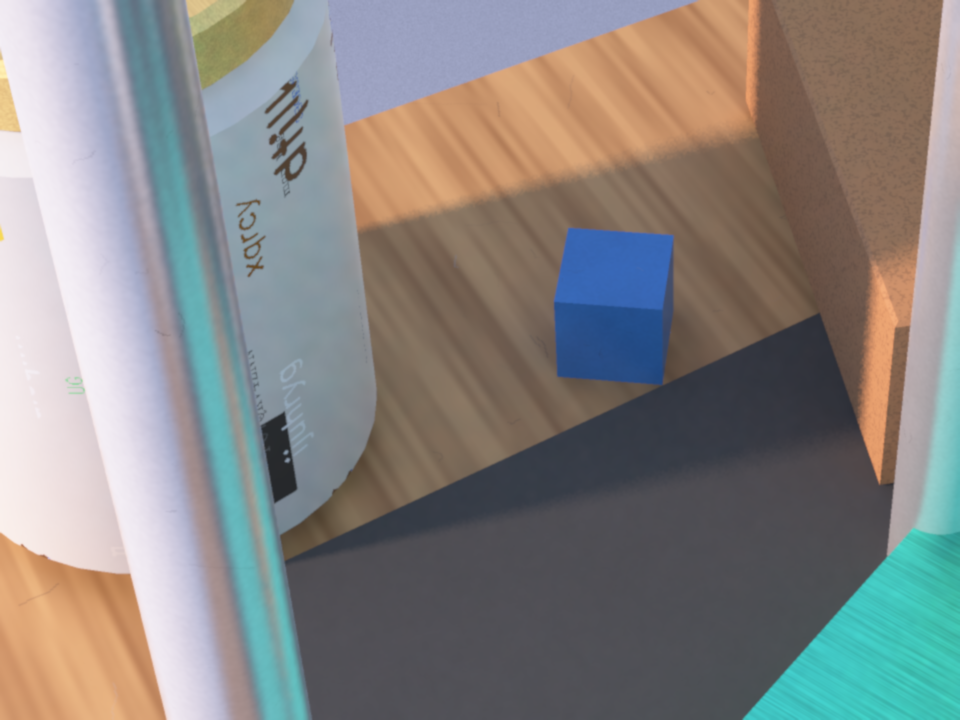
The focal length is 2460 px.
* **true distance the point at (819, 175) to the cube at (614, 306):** 5.0cm
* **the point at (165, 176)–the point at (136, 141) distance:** 0.5cm
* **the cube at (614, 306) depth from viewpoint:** 49.4cm
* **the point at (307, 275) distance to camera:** 44.3cm
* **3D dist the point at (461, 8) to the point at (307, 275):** 33.1cm
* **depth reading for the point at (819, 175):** 49.8cm
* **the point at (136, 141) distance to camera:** 21.4cm
